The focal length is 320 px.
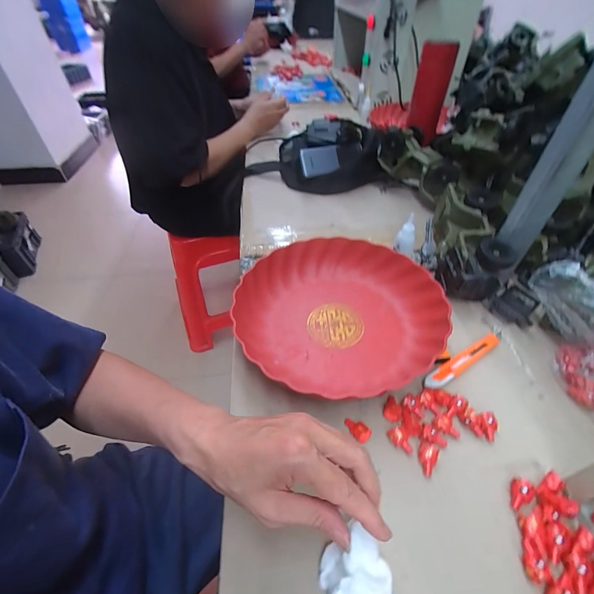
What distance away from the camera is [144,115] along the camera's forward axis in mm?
741

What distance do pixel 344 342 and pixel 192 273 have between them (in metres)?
0.773

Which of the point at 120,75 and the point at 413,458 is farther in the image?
the point at 120,75

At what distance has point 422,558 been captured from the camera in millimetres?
251

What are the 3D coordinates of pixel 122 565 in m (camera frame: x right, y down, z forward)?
(-0.173, 0.266, 0.315)

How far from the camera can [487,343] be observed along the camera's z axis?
0.382 metres

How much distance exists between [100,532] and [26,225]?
5.915 feet

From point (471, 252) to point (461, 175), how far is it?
7.80 inches

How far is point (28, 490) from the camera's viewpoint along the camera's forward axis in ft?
0.662

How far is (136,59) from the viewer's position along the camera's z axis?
2.359 feet

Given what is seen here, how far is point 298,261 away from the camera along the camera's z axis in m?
0.461

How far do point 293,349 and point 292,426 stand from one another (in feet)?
0.561

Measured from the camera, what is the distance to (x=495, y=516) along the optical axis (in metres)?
0.271

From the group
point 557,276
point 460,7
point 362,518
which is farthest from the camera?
point 460,7

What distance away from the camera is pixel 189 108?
2.299 ft

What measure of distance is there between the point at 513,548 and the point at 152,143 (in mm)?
919

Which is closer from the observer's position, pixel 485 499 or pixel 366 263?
pixel 485 499

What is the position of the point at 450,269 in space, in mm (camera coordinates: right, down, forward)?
(199, -36, 411)

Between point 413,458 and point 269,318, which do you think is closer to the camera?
point 413,458

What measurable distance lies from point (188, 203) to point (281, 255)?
1.670ft

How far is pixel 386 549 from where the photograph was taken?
252mm

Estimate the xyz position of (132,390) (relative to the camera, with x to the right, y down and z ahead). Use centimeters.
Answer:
(-14.5, 8.3, 28.0)

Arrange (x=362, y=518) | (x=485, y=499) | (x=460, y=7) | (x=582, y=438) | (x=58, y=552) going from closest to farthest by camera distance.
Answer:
(x=362, y=518) → (x=58, y=552) → (x=485, y=499) → (x=582, y=438) → (x=460, y=7)
